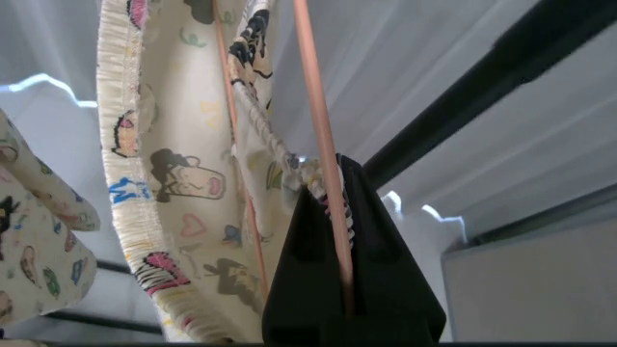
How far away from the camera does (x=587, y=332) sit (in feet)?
2.998

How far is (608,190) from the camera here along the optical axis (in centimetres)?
104.6

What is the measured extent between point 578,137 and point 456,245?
70.9 centimetres

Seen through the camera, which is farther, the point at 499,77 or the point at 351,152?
the point at 351,152

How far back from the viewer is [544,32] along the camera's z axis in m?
0.112

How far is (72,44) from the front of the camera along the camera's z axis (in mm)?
912

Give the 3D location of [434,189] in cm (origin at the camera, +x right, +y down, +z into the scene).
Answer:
(55.2, 6.7, 133.6)

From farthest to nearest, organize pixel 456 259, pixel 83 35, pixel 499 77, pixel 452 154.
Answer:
pixel 456 259
pixel 452 154
pixel 83 35
pixel 499 77

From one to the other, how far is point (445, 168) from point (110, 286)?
47.13 inches

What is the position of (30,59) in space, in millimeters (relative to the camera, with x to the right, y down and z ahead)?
(-889, -370, 997)

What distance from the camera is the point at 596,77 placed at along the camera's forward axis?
0.782 metres

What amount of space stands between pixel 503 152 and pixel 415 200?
0.444 m

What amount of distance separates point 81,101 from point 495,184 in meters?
1.593

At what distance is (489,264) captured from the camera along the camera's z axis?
124.9 centimetres

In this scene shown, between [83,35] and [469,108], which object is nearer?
[469,108]

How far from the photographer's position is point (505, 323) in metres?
1.124

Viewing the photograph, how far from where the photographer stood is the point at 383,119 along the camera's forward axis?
97.1cm

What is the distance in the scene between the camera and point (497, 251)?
4.059 feet

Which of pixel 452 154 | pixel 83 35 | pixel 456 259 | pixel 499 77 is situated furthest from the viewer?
pixel 456 259

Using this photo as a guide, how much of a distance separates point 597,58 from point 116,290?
55.03 inches

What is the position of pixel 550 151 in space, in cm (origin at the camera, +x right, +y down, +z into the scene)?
(83.6, -7.4, 104.9)

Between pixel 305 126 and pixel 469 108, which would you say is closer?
pixel 469 108

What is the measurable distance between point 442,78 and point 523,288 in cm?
84.2
